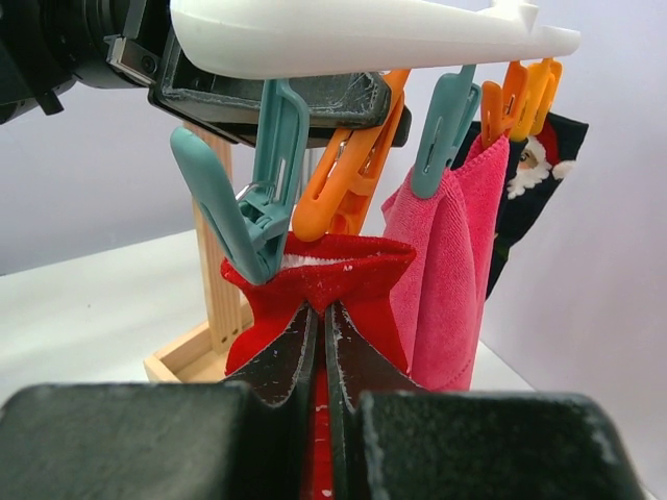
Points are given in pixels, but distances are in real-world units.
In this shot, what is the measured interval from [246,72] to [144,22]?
3.81 inches

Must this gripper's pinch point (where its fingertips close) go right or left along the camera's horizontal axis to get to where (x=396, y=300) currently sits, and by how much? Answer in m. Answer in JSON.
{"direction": "right", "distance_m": 0.039}

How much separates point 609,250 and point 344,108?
0.472 m

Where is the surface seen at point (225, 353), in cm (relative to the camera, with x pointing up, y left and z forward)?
(-14.9, 16.0, 60.5)

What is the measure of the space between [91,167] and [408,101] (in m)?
0.577

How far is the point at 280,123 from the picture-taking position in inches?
4.20

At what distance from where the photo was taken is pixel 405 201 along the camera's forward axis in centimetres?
20.9

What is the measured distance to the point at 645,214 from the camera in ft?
1.419

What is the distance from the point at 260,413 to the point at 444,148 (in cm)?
17.5

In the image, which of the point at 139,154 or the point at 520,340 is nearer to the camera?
the point at 520,340

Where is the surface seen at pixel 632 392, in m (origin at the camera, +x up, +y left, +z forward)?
(-0.169, -0.364, 0.492)

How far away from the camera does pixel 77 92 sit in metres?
0.665

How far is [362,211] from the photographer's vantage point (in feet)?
0.483

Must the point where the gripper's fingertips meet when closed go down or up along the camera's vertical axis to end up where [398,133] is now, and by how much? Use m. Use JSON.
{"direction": "up", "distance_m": 0.061}

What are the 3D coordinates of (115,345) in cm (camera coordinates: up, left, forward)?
(-13.7, 32.5, 60.4)

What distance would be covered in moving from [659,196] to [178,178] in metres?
0.791

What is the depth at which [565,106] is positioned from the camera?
1.544ft

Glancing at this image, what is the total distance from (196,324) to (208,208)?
0.590 m

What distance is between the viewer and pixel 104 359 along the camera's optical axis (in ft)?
1.905

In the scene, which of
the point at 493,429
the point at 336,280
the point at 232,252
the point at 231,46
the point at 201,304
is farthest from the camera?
the point at 201,304

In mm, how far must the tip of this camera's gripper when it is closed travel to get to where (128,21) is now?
132

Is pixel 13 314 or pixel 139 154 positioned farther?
pixel 139 154

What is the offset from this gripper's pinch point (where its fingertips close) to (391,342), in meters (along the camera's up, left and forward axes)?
(-0.014, -0.026, 0.009)

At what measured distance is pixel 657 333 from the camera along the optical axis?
45.2 cm

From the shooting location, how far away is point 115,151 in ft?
2.458

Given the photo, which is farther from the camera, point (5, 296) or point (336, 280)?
point (5, 296)

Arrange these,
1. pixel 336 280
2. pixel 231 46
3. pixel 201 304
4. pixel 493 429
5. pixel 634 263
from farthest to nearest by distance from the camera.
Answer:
1. pixel 201 304
2. pixel 634 263
3. pixel 336 280
4. pixel 231 46
5. pixel 493 429
